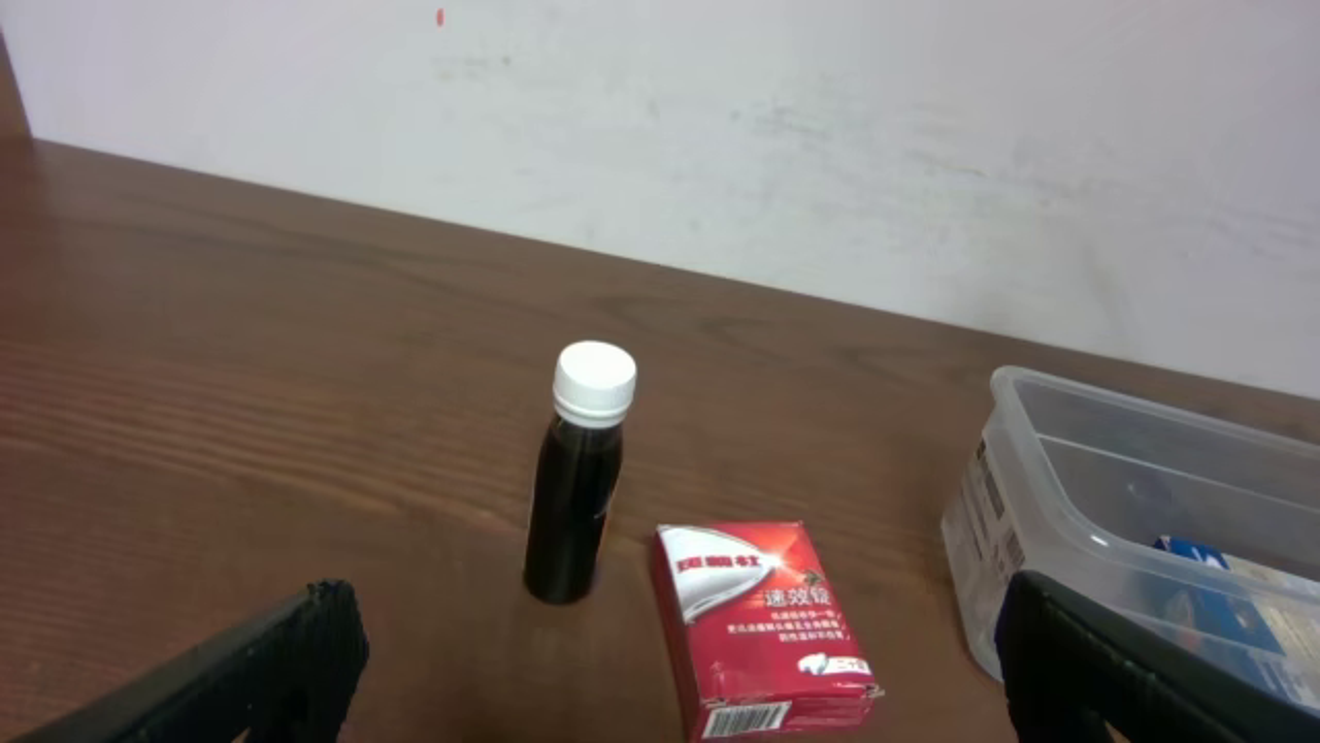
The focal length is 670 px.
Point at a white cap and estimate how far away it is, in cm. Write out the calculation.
Location: (599, 370)
Edges: (585, 426), (602, 343)
Size in the image = √((602 − 585)² + (426 − 343)²) = 85 px
Real size ≈ 3.1 cm
Distance = focal length × real size ÷ size in the image = 670 × 3.1 ÷ 85 = 24.4 cm
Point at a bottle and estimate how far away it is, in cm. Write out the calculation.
Location: (580, 463)
Edges: (539, 465), (616, 480)
Size in the image = √((616 − 539)² + (480 − 465)²) = 78 px
Real size ≈ 3.0 cm
Distance = focal length × real size ÷ size in the image = 670 × 3.0 ÷ 78 = 25.8 cm
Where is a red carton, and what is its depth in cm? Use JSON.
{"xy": [772, 671], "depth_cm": 24.4}
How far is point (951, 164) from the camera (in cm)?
54.0
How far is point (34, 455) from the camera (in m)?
0.298
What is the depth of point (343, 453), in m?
0.339
